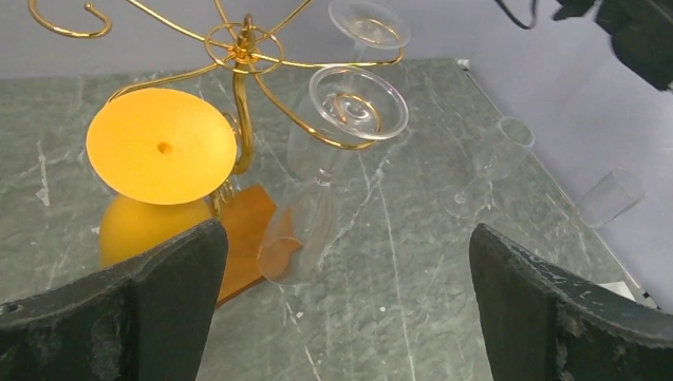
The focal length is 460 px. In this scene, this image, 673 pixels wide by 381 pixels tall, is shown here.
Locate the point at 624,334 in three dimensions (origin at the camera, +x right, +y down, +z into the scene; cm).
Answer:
(3.9, 1.9, 5.9)

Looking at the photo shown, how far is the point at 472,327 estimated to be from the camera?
0.628 meters

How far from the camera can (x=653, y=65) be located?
300 mm

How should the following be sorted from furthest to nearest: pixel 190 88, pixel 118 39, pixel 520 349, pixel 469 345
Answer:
pixel 190 88
pixel 118 39
pixel 469 345
pixel 520 349

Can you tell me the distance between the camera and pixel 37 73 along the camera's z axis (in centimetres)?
66.0

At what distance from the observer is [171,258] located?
11.0 cm

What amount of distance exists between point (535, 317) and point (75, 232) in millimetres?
569

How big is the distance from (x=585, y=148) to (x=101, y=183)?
2.731 ft

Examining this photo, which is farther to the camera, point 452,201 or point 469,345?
point 452,201

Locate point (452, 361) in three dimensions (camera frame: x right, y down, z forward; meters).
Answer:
(0.152, 0.222, 0.589)

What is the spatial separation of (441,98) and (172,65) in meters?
0.515

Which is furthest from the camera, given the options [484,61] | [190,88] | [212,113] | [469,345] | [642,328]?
[484,61]

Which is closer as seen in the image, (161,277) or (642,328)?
(642,328)

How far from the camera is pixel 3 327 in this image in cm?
6.4

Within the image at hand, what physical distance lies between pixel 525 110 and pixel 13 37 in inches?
35.66

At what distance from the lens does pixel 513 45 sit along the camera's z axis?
3.136 ft

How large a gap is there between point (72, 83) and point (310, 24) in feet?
1.247

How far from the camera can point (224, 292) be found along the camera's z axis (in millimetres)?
536

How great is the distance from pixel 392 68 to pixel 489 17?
25.7cm

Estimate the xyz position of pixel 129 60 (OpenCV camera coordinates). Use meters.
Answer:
(-0.315, -0.199, 0.707)

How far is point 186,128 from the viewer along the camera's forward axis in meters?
0.262

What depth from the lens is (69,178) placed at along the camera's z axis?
58.3cm

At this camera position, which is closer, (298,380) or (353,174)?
(298,380)
